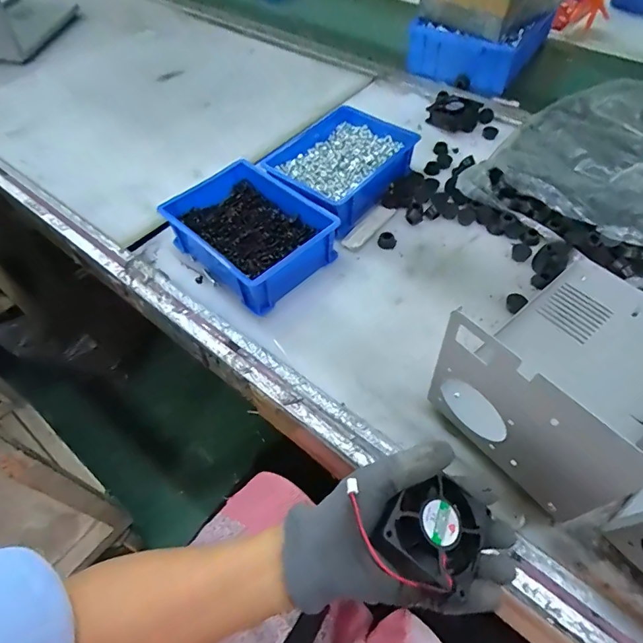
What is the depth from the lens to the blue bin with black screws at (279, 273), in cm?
56.6
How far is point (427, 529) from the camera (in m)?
0.30
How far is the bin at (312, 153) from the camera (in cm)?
64.4
